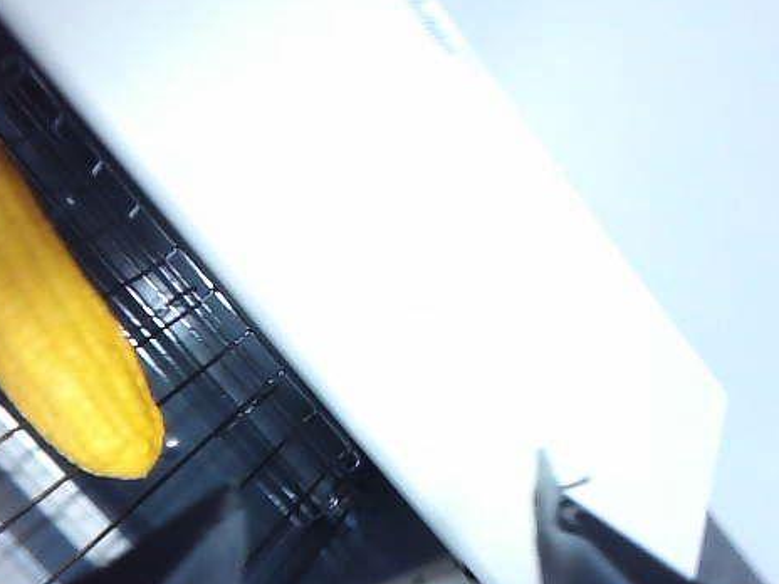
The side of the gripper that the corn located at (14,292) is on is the left.
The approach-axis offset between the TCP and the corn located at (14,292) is 111 mm.
